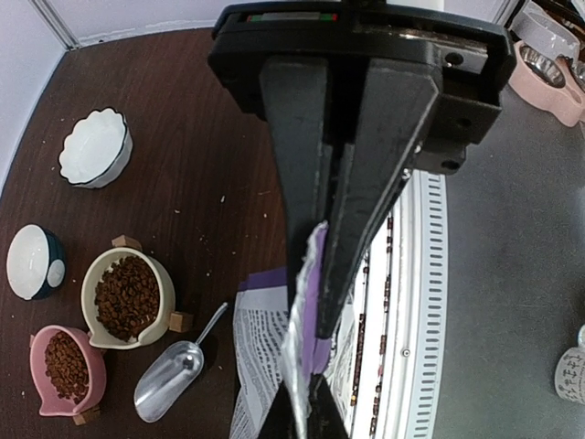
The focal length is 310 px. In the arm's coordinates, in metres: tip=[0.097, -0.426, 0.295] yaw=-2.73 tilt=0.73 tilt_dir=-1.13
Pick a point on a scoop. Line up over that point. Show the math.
Scoop: pixel (175, 369)
Spot straight below the gripper: (308, 340)
Offset right in the picture ≈ -0.159 m
Offset up in the picture ≈ -0.044 m
Picture right, in the arm's axes = (cos(yaw), sin(yaw)) = (cos(-2.73), sin(-2.73)) = (-0.916, -0.400)
Picture up, in the arm's axes = (-sin(yaw), cos(yaw)) = (0.400, -0.916)
Move = offset right * picture right + offset up * picture up = -0.159 * (-0.916, -0.400) + (-0.044) * (0.400, -0.916) = (0.128, 0.104) m
Goal = tip + move = (0.097, -0.426) + (0.128, 0.104) = (0.225, -0.322) m
Distance to move = sqrt(0.128^2 + 0.104^2) = 0.165 m
Lined up already (within 0.02 m)? 0.165 >= 0.02, so no
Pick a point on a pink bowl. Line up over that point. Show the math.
Pink bowl: pixel (96, 381)
Spot straight below the gripper: (308, 340)
Offset right in the picture ≈ -0.271 m
Offset up in the picture ≈ -0.077 m
Picture right, in the arm's axes = (cos(yaw), sin(yaw)) = (cos(-2.73), sin(-2.73)) = (-0.916, -0.400)
Picture up, in the arm's axes = (-sin(yaw), cos(yaw)) = (0.400, -0.916)
Move = offset right * picture right + offset up * picture up = -0.271 * (-0.916, -0.400) + (-0.077) * (0.400, -0.916) = (0.217, 0.179) m
Goal = tip + move = (0.097, -0.426) + (0.217, 0.179) = (0.314, -0.247) m
Distance to move = sqrt(0.217^2 + 0.179^2) = 0.281 m
Lined up already (within 0.02 m)? 0.281 >= 0.02, so no
